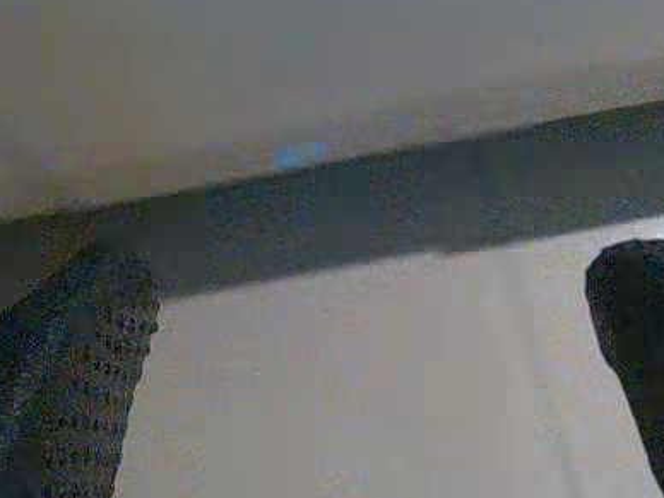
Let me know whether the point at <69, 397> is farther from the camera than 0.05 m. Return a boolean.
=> True
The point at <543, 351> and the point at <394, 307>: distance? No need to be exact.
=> 0.16 m
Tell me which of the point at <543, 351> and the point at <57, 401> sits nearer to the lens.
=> The point at <57, 401>
